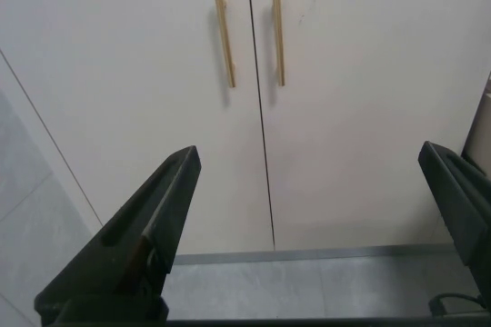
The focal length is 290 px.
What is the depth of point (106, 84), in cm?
48.0
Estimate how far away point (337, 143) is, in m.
0.576
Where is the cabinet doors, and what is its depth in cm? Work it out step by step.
Location: (364, 108)
Opposite edges: (264, 124), (470, 124)
Span in pixels = 470 − 264 = 206 px
True span ≈ 40.4 cm
Distance = focal length × true span ÷ span in pixels = 290 × 40.4 ÷ 206 = 56.9 cm
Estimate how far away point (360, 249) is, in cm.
79.8
